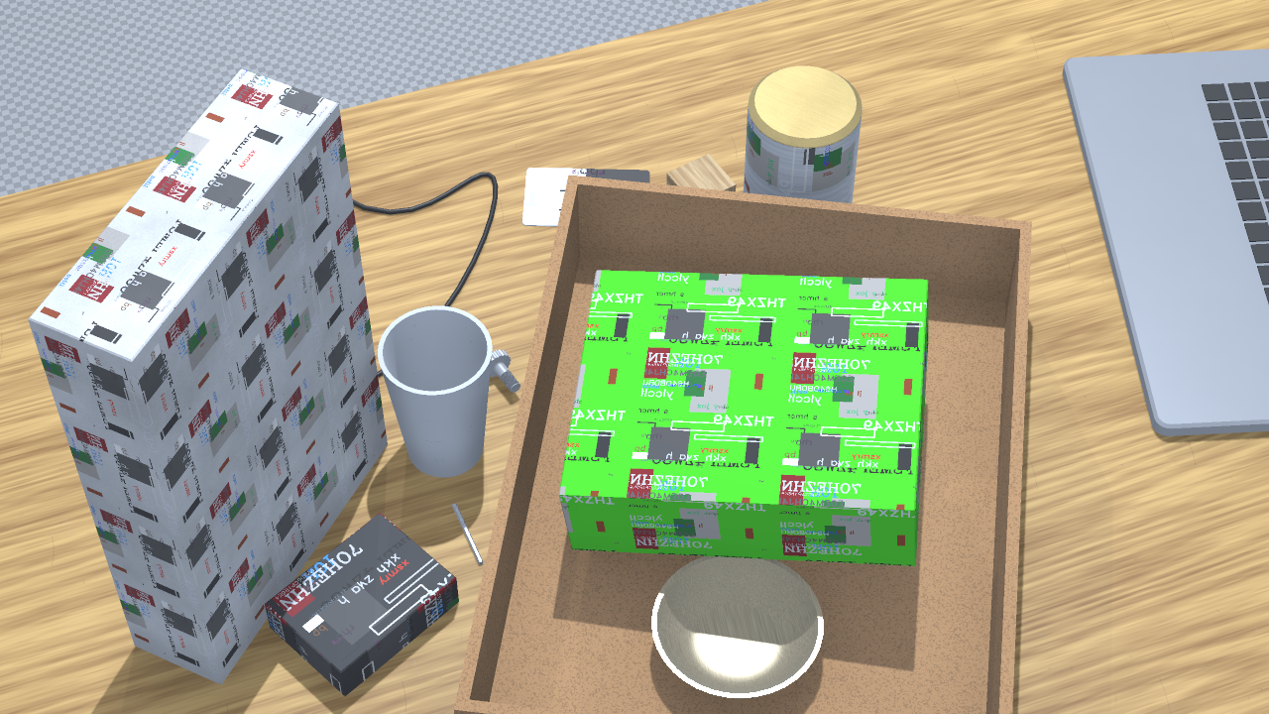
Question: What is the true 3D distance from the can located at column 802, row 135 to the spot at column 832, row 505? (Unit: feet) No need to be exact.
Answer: The distance separating the can located at column 802, row 135 and the spot at column 832, row 505 is roughly 1 foot.

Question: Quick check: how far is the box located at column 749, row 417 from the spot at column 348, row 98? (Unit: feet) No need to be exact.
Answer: A string stretched from the box located at column 749, row 417 to the spot at column 348, row 98 would measure 4 feet.

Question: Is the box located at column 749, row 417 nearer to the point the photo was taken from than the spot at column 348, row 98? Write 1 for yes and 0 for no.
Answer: 1

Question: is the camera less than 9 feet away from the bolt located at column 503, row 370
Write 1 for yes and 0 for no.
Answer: 1

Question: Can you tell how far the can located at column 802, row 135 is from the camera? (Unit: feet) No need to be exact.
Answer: Along the camera's viewing axis, the can located at column 802, row 135 is 5 feet out.

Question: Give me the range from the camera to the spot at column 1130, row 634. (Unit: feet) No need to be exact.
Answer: The distance between the lens and the spot at column 1130, row 634 is 4 feet.

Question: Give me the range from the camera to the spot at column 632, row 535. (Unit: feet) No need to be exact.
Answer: The z-distance from the camera to the spot at column 632, row 535 is 4 feet.

